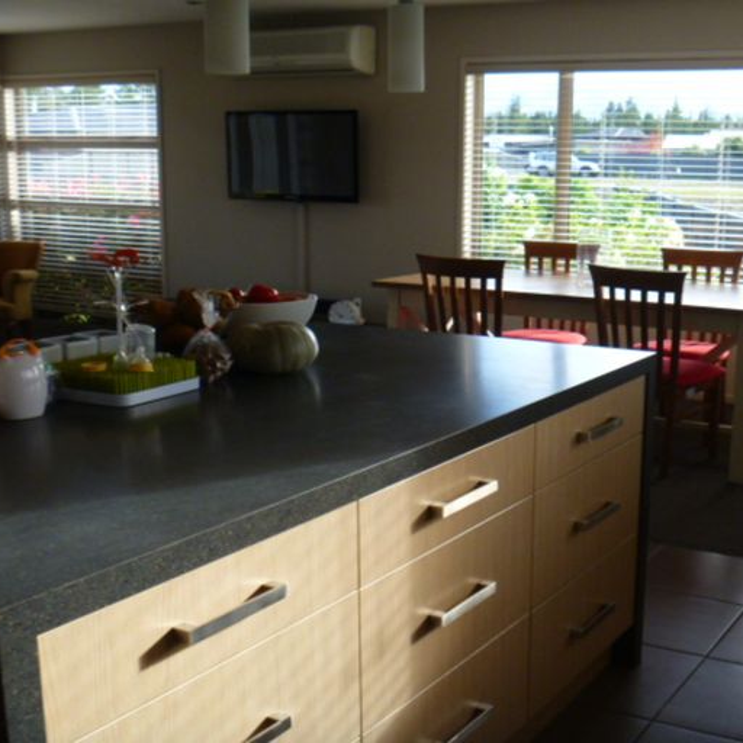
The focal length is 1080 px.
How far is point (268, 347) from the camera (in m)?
2.457
